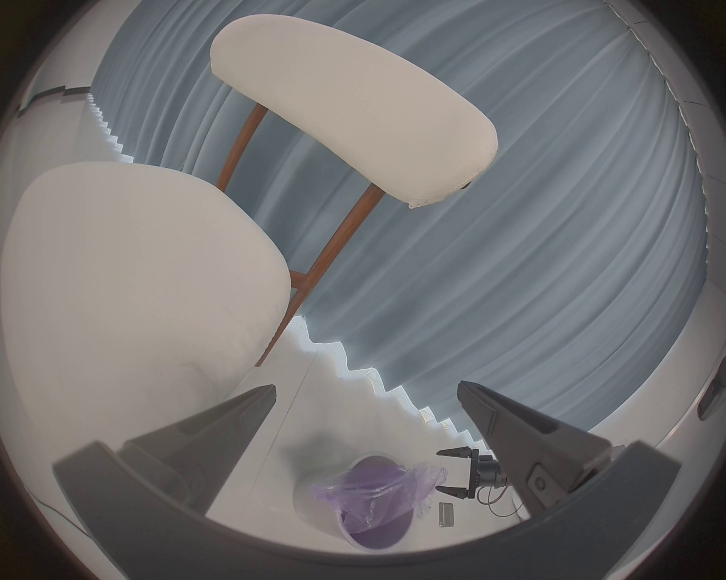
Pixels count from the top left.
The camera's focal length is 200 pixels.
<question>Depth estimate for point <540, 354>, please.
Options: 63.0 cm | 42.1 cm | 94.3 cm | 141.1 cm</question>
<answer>63.0 cm</answer>
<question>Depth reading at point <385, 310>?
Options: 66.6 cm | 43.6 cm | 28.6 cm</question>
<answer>66.6 cm</answer>
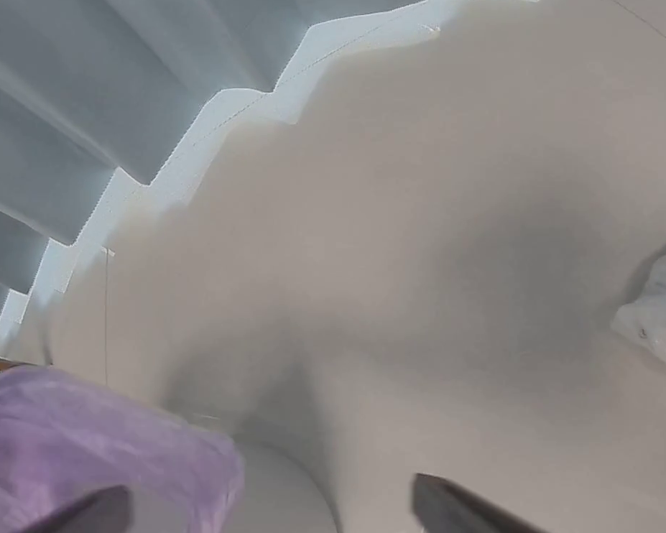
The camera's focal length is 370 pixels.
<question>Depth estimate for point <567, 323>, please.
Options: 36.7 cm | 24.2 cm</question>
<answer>24.2 cm</answer>
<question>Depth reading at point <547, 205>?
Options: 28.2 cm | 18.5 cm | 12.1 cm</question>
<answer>28.2 cm</answer>
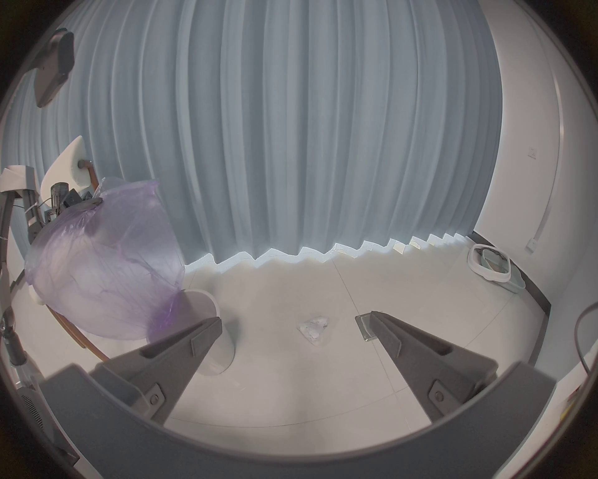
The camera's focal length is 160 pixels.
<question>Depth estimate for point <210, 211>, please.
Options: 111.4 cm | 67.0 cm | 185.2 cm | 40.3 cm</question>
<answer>67.0 cm</answer>
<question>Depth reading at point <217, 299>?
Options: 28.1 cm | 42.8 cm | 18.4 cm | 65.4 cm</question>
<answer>65.4 cm</answer>
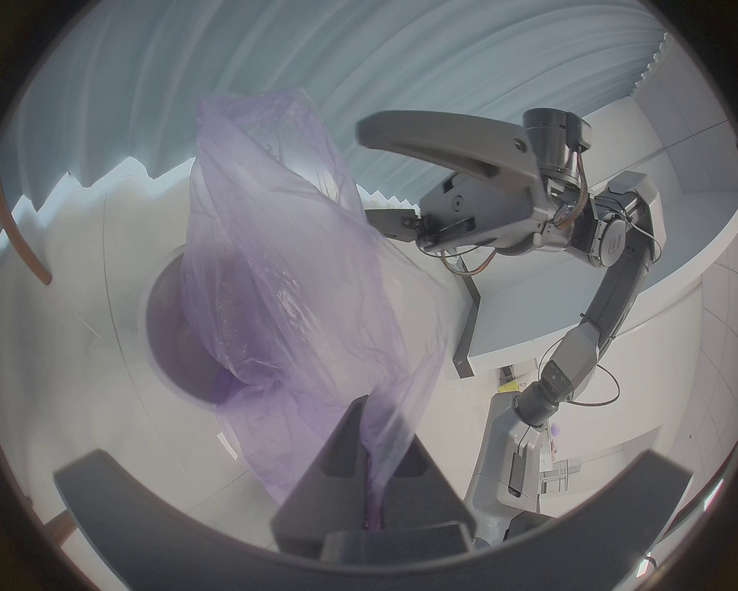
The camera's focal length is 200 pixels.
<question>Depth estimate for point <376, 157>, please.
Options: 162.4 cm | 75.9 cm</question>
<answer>75.9 cm</answer>
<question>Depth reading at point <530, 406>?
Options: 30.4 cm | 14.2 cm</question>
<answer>30.4 cm</answer>
